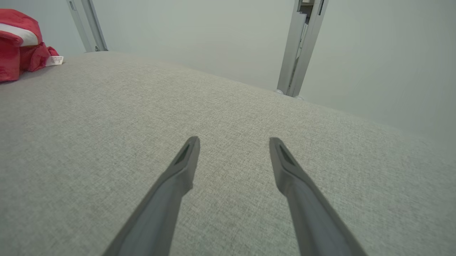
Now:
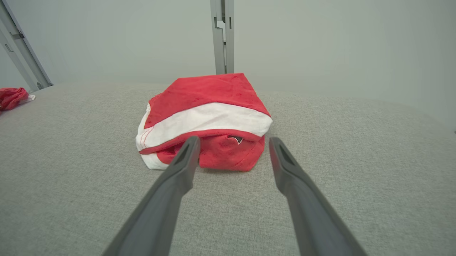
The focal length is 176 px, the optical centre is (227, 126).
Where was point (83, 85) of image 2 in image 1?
[119, 57]
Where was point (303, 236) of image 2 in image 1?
on the gripper
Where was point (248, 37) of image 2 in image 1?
[342, 30]
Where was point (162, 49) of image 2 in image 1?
[222, 30]
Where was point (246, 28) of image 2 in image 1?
[344, 17]
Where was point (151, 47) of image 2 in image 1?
[210, 26]
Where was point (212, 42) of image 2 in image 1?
[287, 29]
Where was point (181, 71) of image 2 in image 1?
[238, 61]
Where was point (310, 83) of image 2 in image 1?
[418, 115]
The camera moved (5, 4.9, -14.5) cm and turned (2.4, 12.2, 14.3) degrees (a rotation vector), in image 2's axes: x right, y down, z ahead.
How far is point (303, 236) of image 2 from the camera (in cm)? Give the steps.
Match in image 1: it moves with the camera, so can't triangulate
Estimated depth ≈ 6.1 cm
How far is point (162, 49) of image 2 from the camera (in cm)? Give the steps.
Match in image 1: (222, 30)
Lens distortion: small
Corrected for the turn = (222, 30) rotated by (-2.4, -12.2, -14.3) degrees = (161, 44)
Parallax in y = 44 - 49 = -5 px, too small to triangulate
Estimated depth ≈ 71.5 cm
